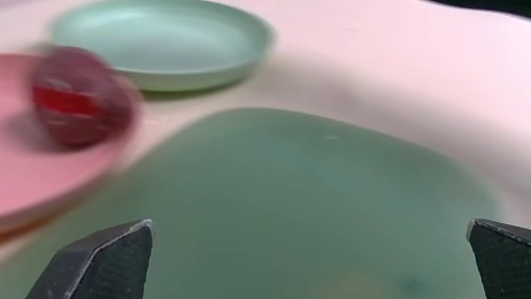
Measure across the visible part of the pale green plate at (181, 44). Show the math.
True size ≈ 18.1 cm
Edges: (56, 44), (271, 44)
Size in pixels = 271 - 56 = 215 px
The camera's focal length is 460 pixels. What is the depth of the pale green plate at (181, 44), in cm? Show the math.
Distance from the camera = focal length · true size / size in pixels = 460 · 18.1 / 215 = 38.7 cm
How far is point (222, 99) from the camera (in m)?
0.352
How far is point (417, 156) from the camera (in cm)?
30.3
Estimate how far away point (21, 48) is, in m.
0.404
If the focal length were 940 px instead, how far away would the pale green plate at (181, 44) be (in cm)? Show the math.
Distance from the camera = focal length · true size / size in pixels = 940 · 18.1 / 215 = 79.1 cm
